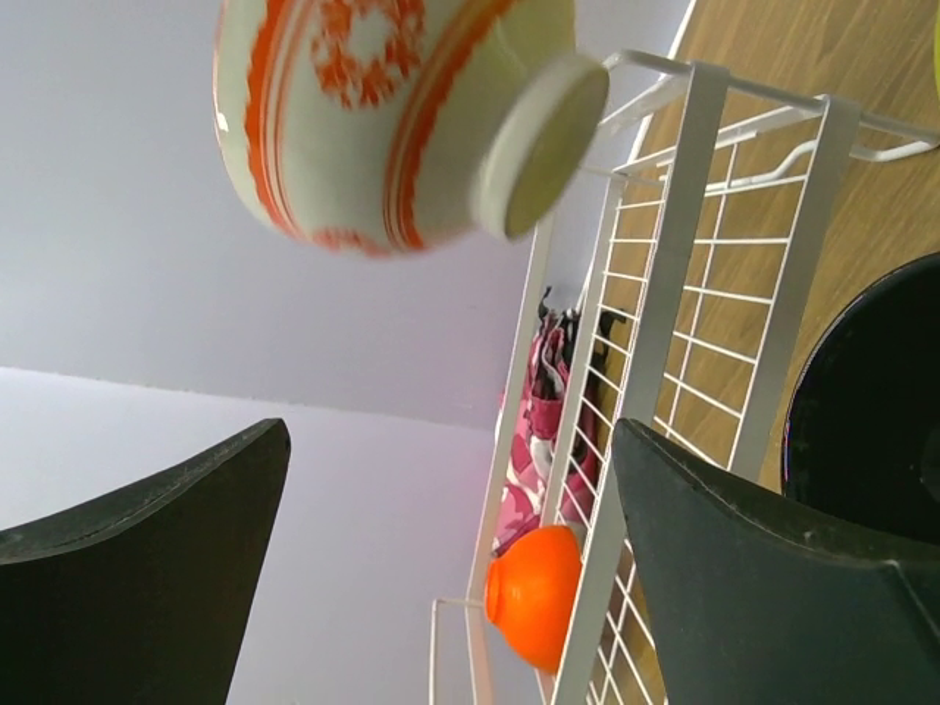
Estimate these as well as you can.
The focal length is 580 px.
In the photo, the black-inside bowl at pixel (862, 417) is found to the right of the gripper.
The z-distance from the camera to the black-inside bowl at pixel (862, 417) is 19.2 centimetres.
